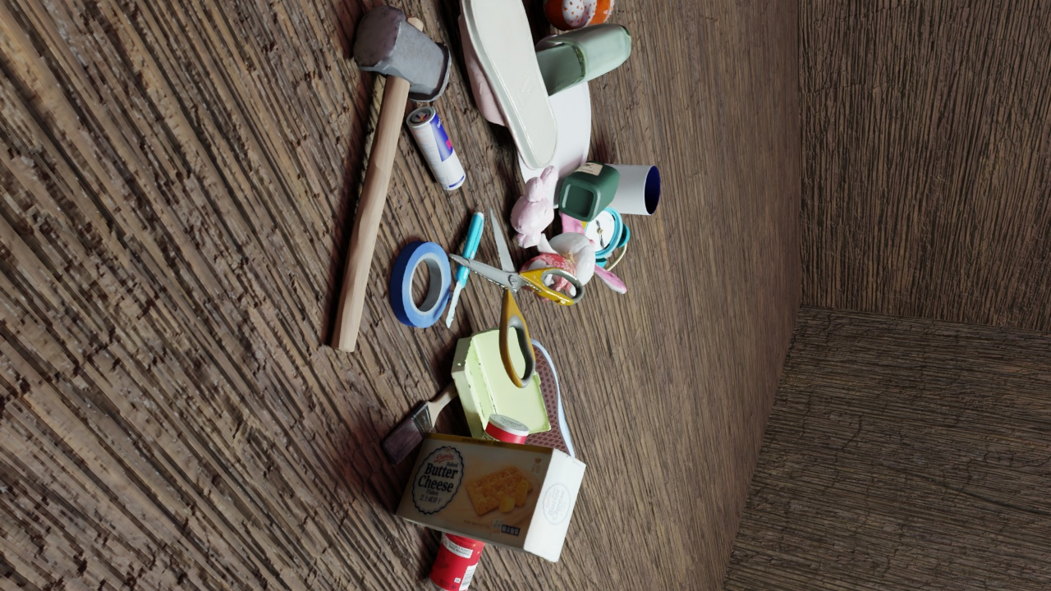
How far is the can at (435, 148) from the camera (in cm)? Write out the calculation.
Edge pixels: (416, 108), (458, 188)
True size ≈ 9.7 cm
Size in the image = √((458 − 416)² + (188 − 108)²) = 90 px
Focal length ≈ 750 px
Distance from the camera = focal length × true size / size in the image = 750 × 9.7 / 90 = 80.8 cm
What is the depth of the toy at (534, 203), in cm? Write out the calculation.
Edge pixels: (549, 165), (544, 252)
True size ≈ 11.4 cm
Size in the image = √((549 − 544)² + (252 − 165)²) = 87 px
Distance from the camera = focal length × true size / size in the image = 750 × 11.4 / 87 = 98.3 cm
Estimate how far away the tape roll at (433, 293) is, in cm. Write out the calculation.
Edge pixels: (421, 240), (421, 328)
True size ≈ 9.6 cm
Size in the image = 328 − 240 = 88 px
Distance from the camera = focal length × true size / size in the image = 750 × 9.6 / 88 = 81.8 cm
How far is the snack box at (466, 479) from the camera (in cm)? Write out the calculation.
Edge pixels: (413, 467), (574, 510)
True size ≈ 18.0 cm
Size in the image = √((574 − 413)² + (510 − 467)²) = 167 px
Distance from the camera = focal length × true size / size in the image = 750 × 18.0 / 167 = 80.8 cm
